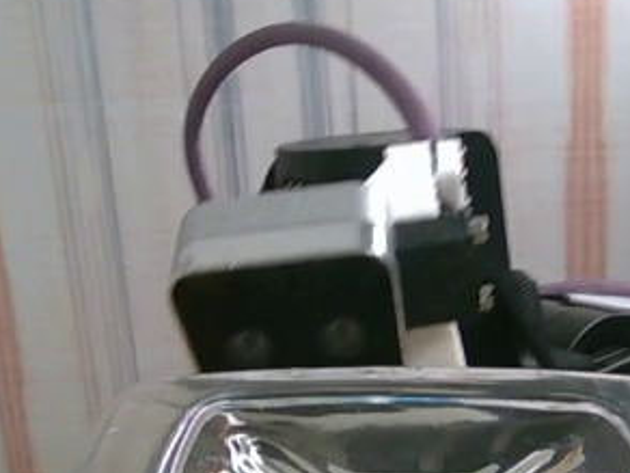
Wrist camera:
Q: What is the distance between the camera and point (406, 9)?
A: 71 centimetres, roughly.
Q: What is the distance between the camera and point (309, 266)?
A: 16 centimetres, roughly.
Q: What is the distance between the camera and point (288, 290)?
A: 16 centimetres, roughly.
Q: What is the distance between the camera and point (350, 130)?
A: 73 centimetres, roughly.
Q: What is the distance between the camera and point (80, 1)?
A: 73 centimetres, roughly.
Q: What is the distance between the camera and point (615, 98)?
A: 70 centimetres, roughly.
